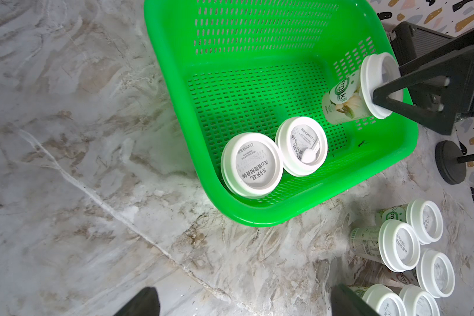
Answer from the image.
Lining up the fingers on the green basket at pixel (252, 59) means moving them 1.4 cm right and 11.2 cm up.
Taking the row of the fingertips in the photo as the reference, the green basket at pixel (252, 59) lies above it.
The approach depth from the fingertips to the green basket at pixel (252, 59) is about 31.7 cm.
